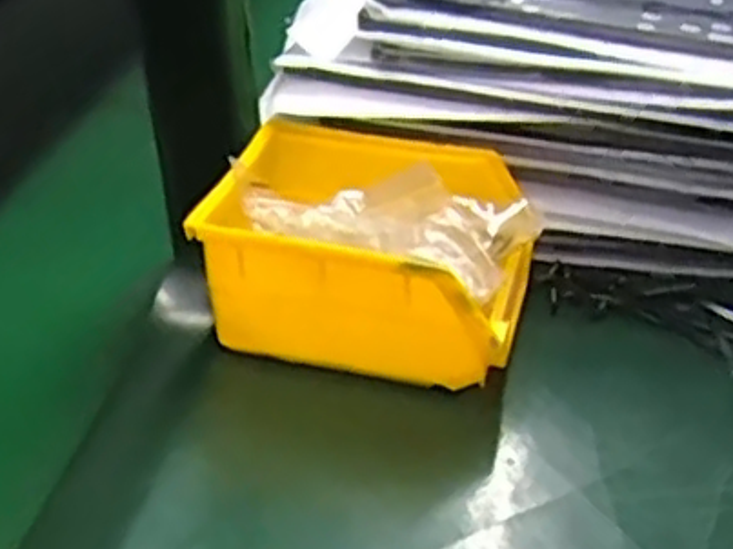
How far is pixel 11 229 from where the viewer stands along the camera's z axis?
60.9 centimetres

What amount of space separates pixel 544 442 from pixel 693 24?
0.749 ft

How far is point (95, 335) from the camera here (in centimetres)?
51.7

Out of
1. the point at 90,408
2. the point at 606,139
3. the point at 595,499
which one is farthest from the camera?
the point at 606,139

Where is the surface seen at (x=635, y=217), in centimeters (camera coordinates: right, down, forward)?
(13.4, -2.9, 54.1)

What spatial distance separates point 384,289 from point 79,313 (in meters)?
0.169

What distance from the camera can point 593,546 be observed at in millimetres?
406

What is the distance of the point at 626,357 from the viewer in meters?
0.501

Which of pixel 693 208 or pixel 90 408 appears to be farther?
pixel 693 208

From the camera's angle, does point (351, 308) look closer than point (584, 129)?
Yes

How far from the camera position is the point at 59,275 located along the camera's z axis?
0.567 meters

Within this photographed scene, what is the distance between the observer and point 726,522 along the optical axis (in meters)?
0.417

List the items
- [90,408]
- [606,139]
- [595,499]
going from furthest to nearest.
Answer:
1. [606,139]
2. [90,408]
3. [595,499]

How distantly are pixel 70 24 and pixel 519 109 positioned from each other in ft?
1.462

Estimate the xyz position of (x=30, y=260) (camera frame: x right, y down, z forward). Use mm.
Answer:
(-181, -7, 582)

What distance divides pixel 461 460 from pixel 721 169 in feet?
0.614

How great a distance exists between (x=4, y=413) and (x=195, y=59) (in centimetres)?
17.7

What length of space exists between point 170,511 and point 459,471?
0.387ft

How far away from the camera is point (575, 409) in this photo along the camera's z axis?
46.6cm

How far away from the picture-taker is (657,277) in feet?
1.813

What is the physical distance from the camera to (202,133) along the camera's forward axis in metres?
0.490

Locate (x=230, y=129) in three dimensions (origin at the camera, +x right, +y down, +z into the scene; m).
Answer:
(-0.062, -0.066, 0.490)
